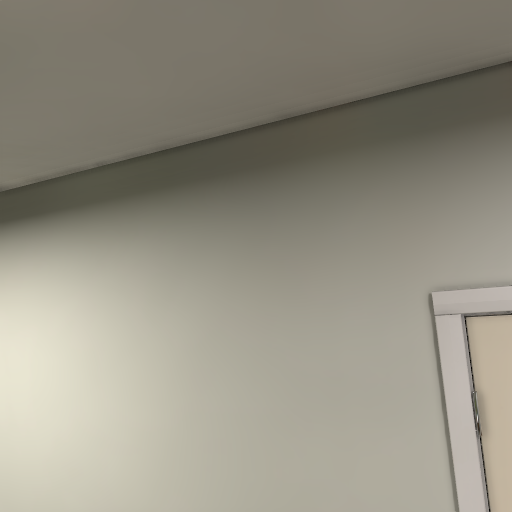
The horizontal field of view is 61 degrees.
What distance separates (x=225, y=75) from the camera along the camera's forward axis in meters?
0.803

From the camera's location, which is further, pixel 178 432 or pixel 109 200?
pixel 109 200

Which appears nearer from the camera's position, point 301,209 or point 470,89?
point 470,89

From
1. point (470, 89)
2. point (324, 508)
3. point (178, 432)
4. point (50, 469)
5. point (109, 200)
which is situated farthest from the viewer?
point (50, 469)

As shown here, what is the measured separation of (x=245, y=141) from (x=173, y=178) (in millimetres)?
233

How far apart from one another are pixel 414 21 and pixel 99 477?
1.423 metres

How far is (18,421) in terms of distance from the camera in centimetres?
146.7

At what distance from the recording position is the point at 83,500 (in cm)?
135.7

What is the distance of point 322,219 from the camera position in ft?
3.419

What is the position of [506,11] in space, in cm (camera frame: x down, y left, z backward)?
(-38.6, -39.5, -69.1)

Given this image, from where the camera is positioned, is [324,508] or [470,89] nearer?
[470,89]

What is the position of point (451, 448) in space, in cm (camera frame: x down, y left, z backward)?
(40.7, -41.4, -92.6)

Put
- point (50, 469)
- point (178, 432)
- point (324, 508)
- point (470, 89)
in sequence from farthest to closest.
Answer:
point (50, 469)
point (178, 432)
point (324, 508)
point (470, 89)

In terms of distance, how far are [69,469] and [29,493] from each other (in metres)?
0.213

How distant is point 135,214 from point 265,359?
21.82 inches

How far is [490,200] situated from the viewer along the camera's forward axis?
0.901 m

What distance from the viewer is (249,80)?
2.742 ft

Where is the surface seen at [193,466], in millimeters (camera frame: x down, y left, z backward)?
(575, 171, -1196)

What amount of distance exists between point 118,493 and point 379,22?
54.15 inches

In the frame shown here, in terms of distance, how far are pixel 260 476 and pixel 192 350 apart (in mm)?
365

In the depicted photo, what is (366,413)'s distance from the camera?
1.008 m

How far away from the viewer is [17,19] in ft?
1.881

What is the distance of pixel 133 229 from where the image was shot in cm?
126.5
